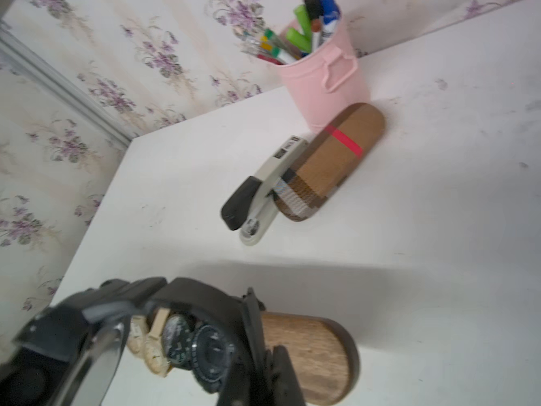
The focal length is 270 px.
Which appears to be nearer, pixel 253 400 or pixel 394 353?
pixel 253 400

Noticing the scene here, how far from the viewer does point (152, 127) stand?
756mm

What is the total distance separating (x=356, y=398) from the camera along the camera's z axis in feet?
0.758

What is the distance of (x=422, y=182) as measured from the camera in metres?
0.288

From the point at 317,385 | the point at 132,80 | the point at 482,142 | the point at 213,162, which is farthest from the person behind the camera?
the point at 132,80

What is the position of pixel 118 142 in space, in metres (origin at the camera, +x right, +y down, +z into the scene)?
(-0.457, -0.169, 0.798)

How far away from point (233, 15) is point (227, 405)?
1.717 feet

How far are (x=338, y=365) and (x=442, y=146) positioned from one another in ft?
0.780

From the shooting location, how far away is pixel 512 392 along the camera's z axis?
191 mm

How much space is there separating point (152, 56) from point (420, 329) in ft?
2.071

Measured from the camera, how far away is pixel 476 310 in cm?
21.9

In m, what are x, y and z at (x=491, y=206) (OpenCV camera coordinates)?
(0.193, 0.003, 0.247)

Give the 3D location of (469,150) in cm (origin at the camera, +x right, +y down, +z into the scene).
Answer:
(19.6, -4.9, 27.9)

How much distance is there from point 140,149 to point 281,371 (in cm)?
75.5

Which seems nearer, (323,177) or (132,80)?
(323,177)

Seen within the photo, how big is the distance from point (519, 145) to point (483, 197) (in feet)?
0.186

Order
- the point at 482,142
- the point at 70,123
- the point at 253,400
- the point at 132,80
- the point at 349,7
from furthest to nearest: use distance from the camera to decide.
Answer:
the point at 70,123 > the point at 132,80 > the point at 349,7 > the point at 482,142 > the point at 253,400

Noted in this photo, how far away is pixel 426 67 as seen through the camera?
0.355 m

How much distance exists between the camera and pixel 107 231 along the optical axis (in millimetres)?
602

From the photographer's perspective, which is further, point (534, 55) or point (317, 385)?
point (534, 55)

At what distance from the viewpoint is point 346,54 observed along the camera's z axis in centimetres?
30.3

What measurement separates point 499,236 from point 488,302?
5.4cm

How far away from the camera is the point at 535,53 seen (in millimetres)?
292
